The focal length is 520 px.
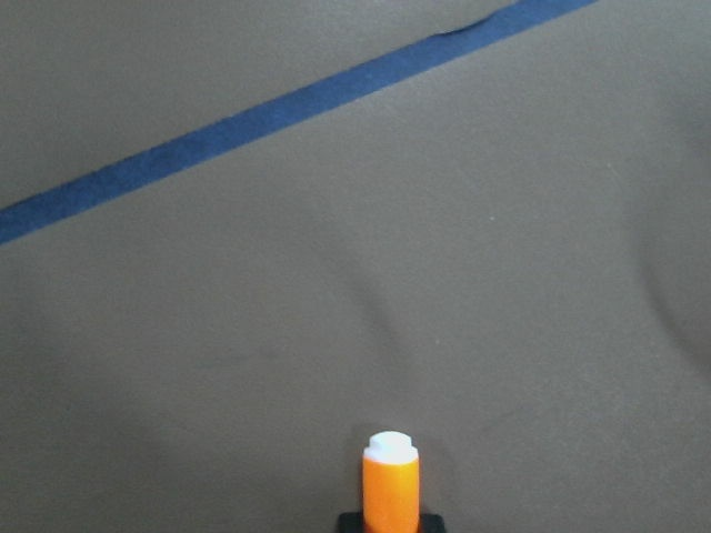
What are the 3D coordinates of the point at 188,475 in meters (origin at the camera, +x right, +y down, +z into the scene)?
(-0.049, 0.061, 0.152)

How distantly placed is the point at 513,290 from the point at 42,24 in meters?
0.17

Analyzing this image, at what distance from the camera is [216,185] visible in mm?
160

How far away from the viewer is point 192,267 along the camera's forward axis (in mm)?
158

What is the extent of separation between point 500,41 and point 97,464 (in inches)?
7.18

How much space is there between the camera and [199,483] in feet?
0.50

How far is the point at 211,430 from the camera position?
0.15 metres

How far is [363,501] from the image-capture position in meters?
0.15

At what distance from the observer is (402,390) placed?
0.16 metres

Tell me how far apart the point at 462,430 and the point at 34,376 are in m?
0.13

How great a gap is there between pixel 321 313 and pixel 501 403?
6.3 centimetres

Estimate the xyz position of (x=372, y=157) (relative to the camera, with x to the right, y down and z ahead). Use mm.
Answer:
(5, -36, 164)

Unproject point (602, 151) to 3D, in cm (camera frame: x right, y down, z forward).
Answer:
(8.1, -3.9, 17.0)

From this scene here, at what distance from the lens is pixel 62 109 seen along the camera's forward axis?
15.9cm

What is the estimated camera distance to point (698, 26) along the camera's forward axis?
176 mm

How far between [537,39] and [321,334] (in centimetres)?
12.1

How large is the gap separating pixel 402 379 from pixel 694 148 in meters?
0.12

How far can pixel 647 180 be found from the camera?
170mm
